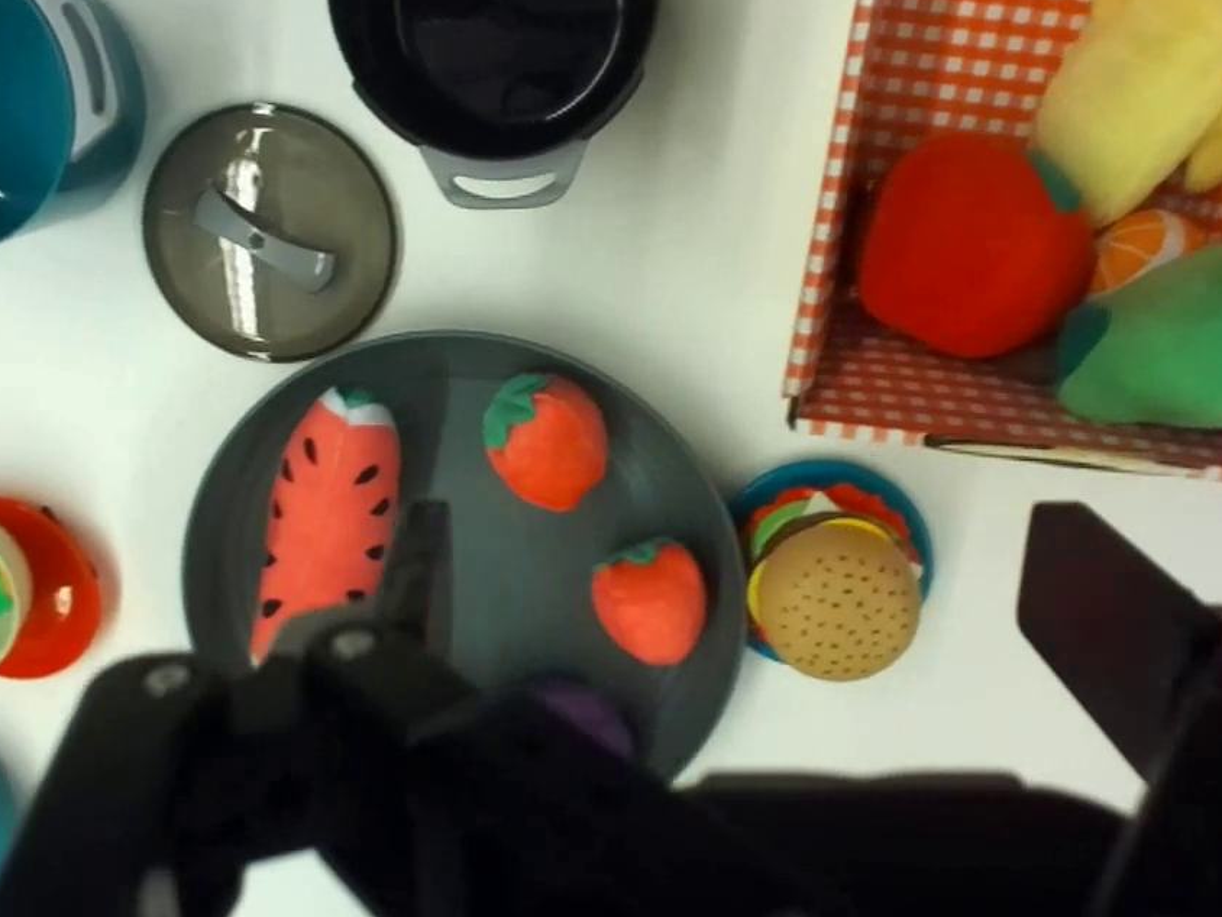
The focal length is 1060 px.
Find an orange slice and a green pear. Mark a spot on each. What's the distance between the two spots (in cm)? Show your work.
Orange slice: pixel (1141, 246), depth ≈ 38.5 cm
Green pear: pixel (1212, 333), depth ≈ 33.1 cm
Offset across the image ≈ 3.6 cm
Depth offset = 38.5 − 33.1 = 5.4 cm
Distance = √(offset across the image² + depth offset²) = √(3.6² + 5.4²) = 6.5 cm
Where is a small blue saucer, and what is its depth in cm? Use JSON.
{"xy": [828, 471], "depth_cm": 46.0}
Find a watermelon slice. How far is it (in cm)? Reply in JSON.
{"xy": [330, 501], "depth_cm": 42.7}
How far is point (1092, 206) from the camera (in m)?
0.392
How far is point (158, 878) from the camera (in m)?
0.084
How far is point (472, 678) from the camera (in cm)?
49.9
